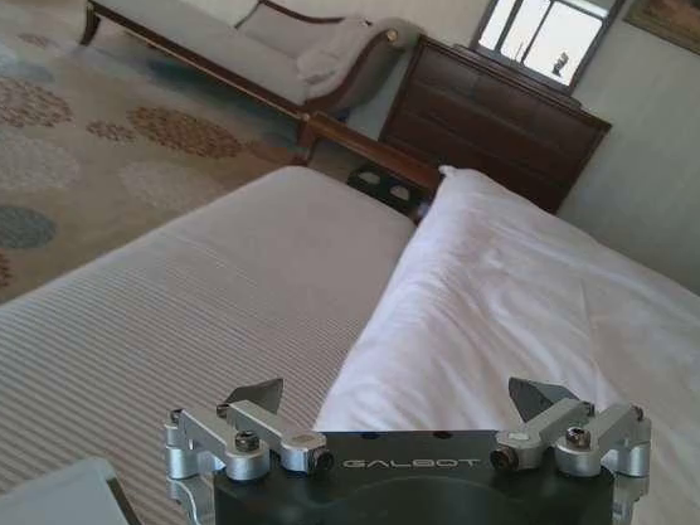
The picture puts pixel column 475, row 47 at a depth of 3.05 m.
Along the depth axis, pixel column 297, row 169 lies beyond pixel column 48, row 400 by 0.93 m.
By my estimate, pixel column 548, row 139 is 2.73 m from the camera.
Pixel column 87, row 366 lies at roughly 0.65 m from the camera.
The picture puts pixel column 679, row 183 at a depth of 3.02 m.
